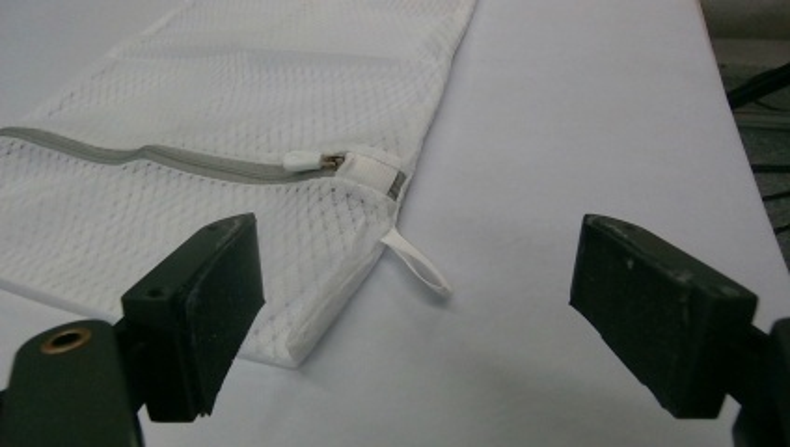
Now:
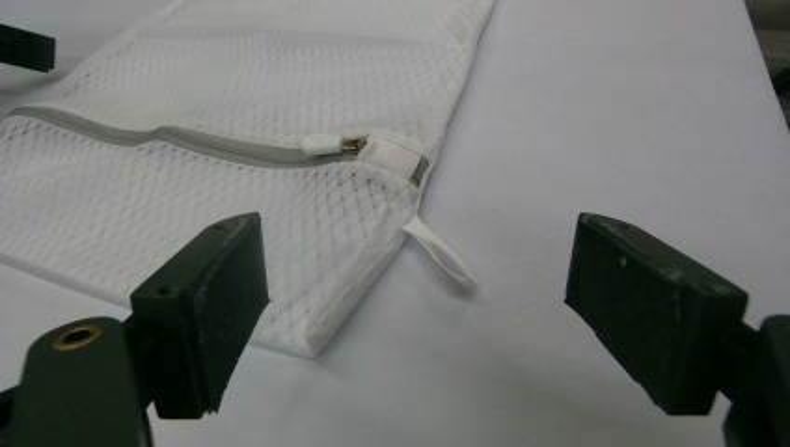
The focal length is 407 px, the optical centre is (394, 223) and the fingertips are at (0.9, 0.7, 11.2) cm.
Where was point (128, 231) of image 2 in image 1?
[114, 249]
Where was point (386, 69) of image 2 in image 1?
[365, 87]
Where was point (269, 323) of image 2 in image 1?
[252, 335]
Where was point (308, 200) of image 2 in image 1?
[289, 215]
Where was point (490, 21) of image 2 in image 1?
[465, 39]
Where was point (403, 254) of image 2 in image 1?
[381, 265]
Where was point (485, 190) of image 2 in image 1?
[460, 202]
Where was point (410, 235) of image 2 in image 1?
[388, 247]
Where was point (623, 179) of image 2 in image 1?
[592, 188]
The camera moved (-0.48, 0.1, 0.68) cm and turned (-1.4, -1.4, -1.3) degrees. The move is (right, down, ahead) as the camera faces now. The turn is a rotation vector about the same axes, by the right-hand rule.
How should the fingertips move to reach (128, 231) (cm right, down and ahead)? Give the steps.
Same point in image 1: (114, 249)
Lens distortion: small
Without the rotation = (114, 249) rotated by (1.4, 1.4, 1.3) degrees = (128, 233)
Shift in y = 233 - 231 = 2 px, too small to triangulate
Estimated depth ~ 18.9 cm
Right of the camera ~ -12.5 cm
Down from the camera ~ 0.4 cm
From the fingertips = (right, down, depth) - fingertips = (-12.5, 0.4, 18.9) - (0.9, 0.7, 11.2) = (-13.4, -0.3, 7.7) cm
Is that point where the fingertips would close? no
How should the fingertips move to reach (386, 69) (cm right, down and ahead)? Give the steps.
Same point in image 1: (365, 87)
Lens distortion: small
Without the rotation = (365, 87) rotated by (1.4, 1.4, 1.3) degrees = (378, 76)
Shift in x = 378 - 386 = -8 px, too small to triangulate
Estimated depth ~ 24.4 cm
Right of the camera = (x - centre x) * depth / focal length = (386 - 394) * 24.4 / 407 = -0.5 cm
Down from the camera = (y - centre y) * depth / focal length = (69 - 223) * 24.4 / 407 = -9.2 cm
From the fingertips = (right, down, depth) - fingertips = (-0.5, -9.2, 24.4) - (0.9, 0.7, 11.2) = (-1.4, -9.9, 13.2) cm
Is that point where the fingertips would close? no
